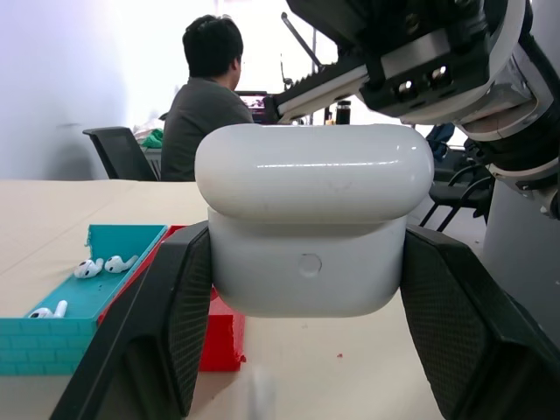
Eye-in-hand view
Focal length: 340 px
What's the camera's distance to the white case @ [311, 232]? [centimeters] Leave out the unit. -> 8.3
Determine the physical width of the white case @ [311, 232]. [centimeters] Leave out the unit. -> 5.0
